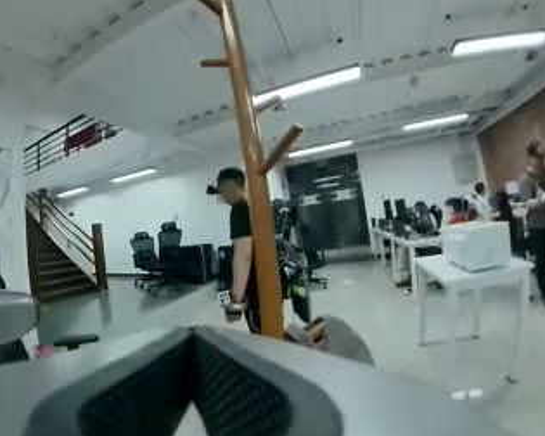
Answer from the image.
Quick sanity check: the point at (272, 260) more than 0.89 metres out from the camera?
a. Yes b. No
b. No
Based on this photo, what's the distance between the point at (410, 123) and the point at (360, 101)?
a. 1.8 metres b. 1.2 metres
b. 1.2 metres
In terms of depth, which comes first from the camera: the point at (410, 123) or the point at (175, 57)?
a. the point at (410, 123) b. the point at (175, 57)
b. the point at (175, 57)
